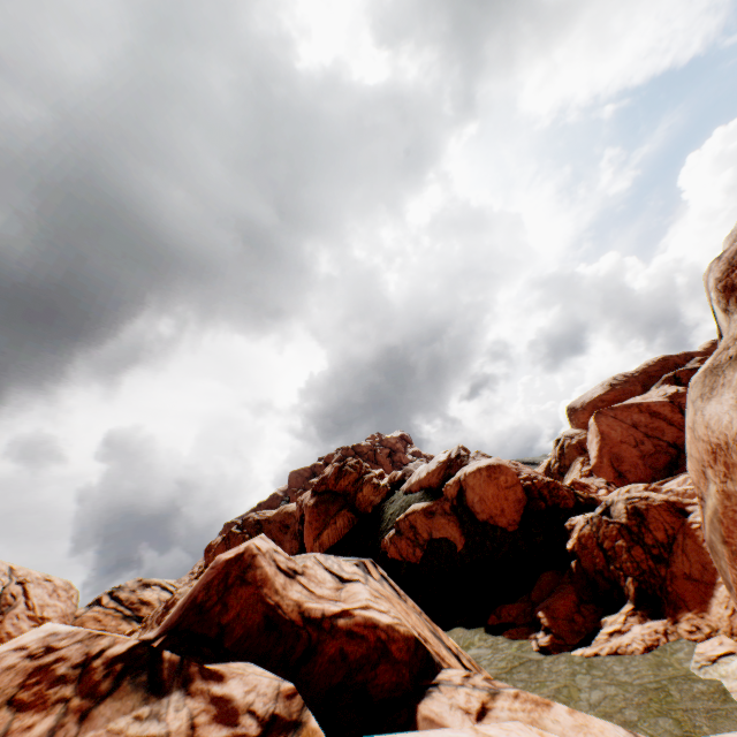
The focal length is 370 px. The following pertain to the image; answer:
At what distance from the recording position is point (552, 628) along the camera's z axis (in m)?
18.1

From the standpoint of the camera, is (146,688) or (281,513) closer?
(146,688)

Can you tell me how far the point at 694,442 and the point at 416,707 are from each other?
8722mm

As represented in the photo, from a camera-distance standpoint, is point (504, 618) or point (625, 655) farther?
point (504, 618)

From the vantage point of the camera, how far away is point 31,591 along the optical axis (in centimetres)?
6031

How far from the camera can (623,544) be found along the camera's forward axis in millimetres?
19594

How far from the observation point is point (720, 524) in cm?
674

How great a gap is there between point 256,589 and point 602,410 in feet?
189

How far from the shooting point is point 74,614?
65.4 meters

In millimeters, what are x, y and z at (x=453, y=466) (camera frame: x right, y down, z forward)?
(8046, 9360, 35031)

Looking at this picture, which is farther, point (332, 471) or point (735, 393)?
point (332, 471)

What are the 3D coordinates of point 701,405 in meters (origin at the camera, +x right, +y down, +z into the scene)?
(6.53, 0.73, 7.22)

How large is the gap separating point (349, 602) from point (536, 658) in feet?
39.1

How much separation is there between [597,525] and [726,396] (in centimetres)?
1833

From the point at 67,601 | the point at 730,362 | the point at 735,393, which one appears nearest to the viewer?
the point at 735,393

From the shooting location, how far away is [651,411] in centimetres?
5219

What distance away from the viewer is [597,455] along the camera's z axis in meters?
50.6

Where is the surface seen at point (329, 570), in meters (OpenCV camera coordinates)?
(-1.43, 7.48, 13.64)

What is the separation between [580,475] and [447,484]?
38.3 metres

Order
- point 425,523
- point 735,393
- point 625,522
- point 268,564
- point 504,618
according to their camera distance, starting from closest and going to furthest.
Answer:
1. point 735,393
2. point 268,564
3. point 625,522
4. point 504,618
5. point 425,523

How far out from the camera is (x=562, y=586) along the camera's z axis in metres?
20.9

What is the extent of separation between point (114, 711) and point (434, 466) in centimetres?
3170

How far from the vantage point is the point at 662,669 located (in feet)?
45.5
